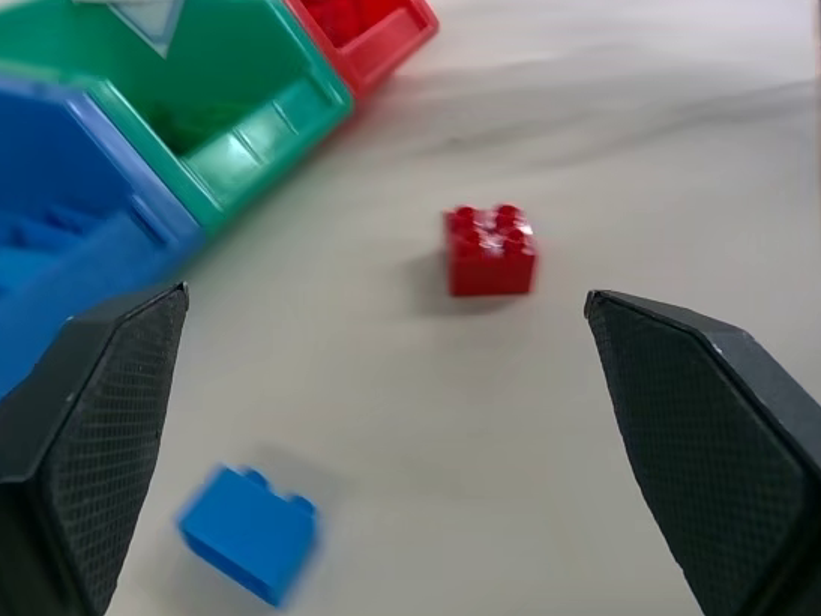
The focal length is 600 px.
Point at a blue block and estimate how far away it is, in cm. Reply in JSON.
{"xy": [246, 531], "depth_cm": 15.0}
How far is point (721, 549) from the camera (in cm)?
6.6
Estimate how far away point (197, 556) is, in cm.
16.2
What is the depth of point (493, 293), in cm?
22.8
